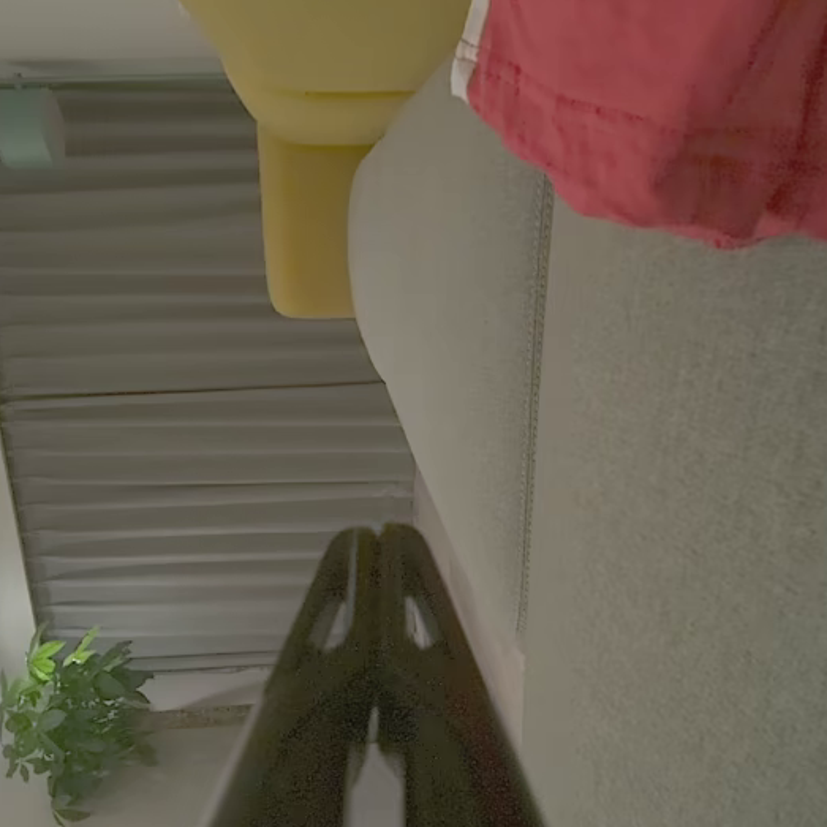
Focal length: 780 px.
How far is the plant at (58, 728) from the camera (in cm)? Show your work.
Real size: about 58.6 cm
Opposite edges: (5, 731), (138, 724)
Size in the image = sqrt((138 - 5)^2 + (731 - 724)^2) = 133 px
Distance = focal length * real size / size in the image = 780 * 58.6 / 133 = 343.7 cm
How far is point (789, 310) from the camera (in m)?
0.18
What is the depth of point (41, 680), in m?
3.62
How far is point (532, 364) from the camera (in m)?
0.59
